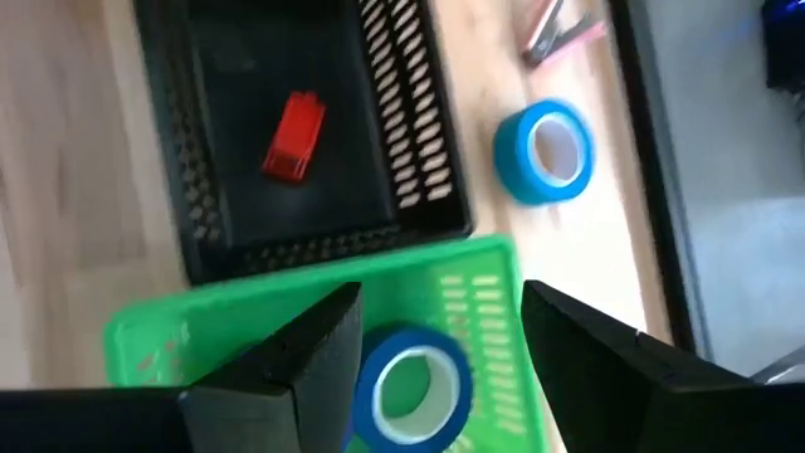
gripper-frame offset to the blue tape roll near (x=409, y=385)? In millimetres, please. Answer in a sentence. Using the gripper's own axes, the move from the fingertips to the blue tape roll near (x=409, y=385) is 10 mm to the left, 95 mm down and 73 mm forward.
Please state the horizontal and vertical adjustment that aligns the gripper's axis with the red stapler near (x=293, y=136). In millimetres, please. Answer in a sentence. For the TCP to aim directly at the red stapler near (x=293, y=136), the required in-plane correction is 61 mm to the left and 31 mm up.
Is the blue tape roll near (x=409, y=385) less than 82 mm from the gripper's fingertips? no
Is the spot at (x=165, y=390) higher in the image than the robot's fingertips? No.
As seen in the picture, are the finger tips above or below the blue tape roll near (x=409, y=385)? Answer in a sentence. In the picture, the finger tips are above the blue tape roll near (x=409, y=385).
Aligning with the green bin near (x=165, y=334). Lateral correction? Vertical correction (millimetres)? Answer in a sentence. The end effector points straight at the green bin near (x=165, y=334) after shifting 103 mm to the left and 35 mm down.
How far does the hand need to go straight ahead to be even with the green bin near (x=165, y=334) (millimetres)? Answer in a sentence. The green bin near (x=165, y=334) lies ahead of the gripper tips, along the gripper axis, by 33 mm.
